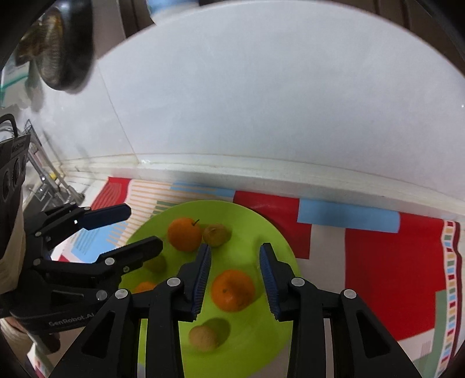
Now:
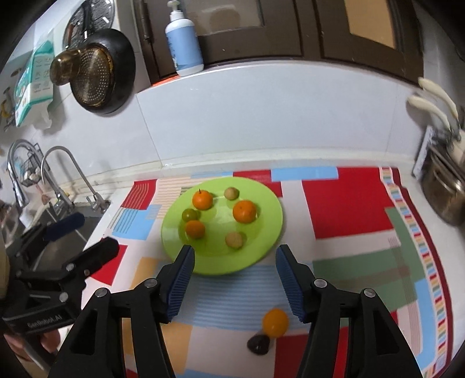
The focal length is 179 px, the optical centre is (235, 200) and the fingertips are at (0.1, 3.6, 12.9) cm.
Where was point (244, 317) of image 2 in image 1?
out of view
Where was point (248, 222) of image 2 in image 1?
[235, 310]
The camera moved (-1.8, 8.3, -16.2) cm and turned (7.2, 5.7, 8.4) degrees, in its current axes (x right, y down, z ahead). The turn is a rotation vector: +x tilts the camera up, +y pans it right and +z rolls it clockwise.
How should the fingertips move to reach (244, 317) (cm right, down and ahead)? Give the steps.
Match in image 1: out of view, so can't triangulate
Depth ≈ 19.6 cm
Right of the camera ≈ 1.3 cm
Down from the camera ≈ 15.2 cm
From the fingertips = (right, down, depth) - fingertips = (1.3, 15.2, 19.6) - (0.1, 3.6, 12.9) = (1.2, 11.6, 6.7) cm
Between the fingers? no
